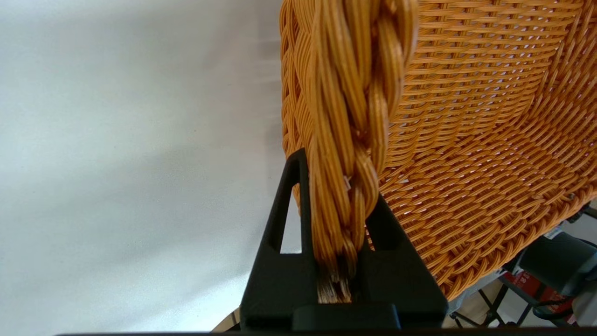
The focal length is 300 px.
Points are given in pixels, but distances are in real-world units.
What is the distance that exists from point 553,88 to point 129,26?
1.009ft

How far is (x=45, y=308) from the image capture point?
0.509 feet

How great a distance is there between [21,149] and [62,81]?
0.032 m

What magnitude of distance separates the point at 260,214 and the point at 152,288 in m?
0.079

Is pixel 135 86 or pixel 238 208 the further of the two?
pixel 238 208

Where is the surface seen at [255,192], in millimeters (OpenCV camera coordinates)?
(-30, 13, 187)

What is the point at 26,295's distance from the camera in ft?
0.483

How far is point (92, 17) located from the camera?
11.0 cm

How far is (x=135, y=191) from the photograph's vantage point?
0.149 metres

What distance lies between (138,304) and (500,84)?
297mm

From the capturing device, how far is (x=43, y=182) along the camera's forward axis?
5.02 inches

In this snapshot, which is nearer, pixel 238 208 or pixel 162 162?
pixel 162 162

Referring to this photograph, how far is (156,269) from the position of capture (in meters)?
0.177

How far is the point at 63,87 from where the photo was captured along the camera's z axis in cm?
11.6

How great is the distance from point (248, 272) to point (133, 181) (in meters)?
0.108

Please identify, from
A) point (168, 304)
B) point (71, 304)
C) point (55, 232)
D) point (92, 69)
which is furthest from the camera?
point (168, 304)

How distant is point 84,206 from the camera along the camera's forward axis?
14.1cm

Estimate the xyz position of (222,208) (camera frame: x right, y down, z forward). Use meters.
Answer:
(-0.048, 0.022, 0.181)

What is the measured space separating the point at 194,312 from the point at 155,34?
17.9cm

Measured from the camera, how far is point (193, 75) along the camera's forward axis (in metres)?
0.137

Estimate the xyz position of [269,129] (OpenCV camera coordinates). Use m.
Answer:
(-0.019, -0.024, 0.170)

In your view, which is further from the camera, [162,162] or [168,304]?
[168,304]

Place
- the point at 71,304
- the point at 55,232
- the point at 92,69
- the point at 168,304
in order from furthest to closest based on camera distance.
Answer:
the point at 168,304, the point at 71,304, the point at 55,232, the point at 92,69
